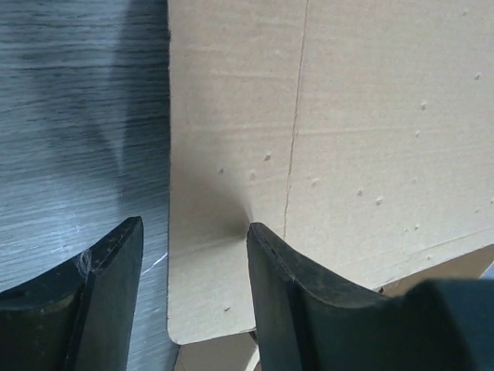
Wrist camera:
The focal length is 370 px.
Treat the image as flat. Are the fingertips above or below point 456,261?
above
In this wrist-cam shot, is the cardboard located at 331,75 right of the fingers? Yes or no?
yes
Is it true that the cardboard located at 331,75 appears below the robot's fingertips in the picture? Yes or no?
no
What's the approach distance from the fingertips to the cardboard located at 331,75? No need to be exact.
5 cm
